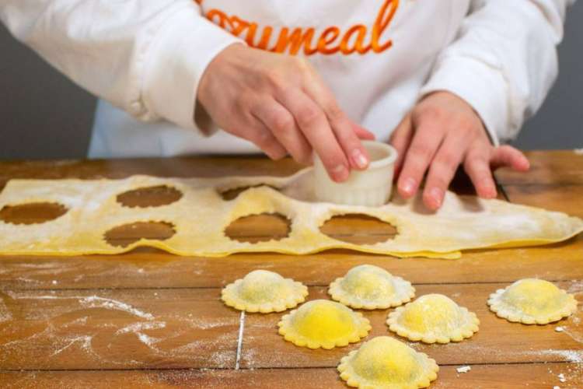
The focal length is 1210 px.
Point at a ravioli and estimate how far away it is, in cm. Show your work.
Position in the image: (323, 325)
Endpoints: (278, 325), (370, 325)
Size in the image = 370 - 278 = 92 px
Actual size ≈ 6.3 cm
Depth = focal length * actual size / size in the image = 1210 * 6.3 / 92 = 82.9 cm
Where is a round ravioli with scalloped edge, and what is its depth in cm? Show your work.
Position in the image: (532, 302)
Endpoints: (488, 301), (576, 303)
Size in the image = sqrt((576 - 488)^2 + (303 - 301)^2) = 88 px
Actual size ≈ 6.2 cm
Depth = focal length * actual size / size in the image = 1210 * 6.2 / 88 = 85.2 cm
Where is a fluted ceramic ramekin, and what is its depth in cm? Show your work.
Position in the image: (360, 180)
Endpoints: (315, 196), (394, 166)
Size in the image = sqrt((394 - 315)^2 + (196 - 166)^2) = 85 px
Actual size ≈ 7.2 cm
Depth = focal length * actual size / size in the image = 1210 * 7.2 / 85 = 102.5 cm
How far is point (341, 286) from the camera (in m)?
0.897
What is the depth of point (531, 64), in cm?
122.8
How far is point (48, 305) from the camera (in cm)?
88.5
